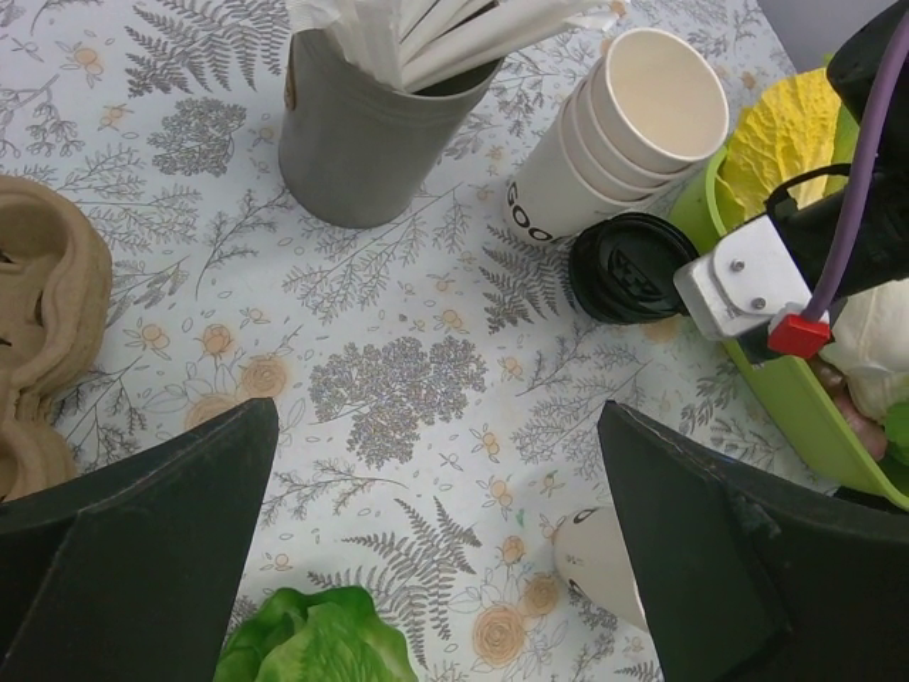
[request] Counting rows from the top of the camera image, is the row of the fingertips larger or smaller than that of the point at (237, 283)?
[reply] larger
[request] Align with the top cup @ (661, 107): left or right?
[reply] right
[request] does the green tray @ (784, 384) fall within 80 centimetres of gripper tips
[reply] yes
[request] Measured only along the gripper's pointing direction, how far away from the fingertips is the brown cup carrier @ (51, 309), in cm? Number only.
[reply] 9.7
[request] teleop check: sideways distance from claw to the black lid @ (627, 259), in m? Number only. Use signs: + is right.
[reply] 0.145
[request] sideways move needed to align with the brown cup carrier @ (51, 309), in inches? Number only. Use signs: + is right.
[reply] -7.3
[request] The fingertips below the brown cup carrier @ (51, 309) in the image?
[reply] yes
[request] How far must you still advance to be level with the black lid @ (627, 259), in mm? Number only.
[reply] 253
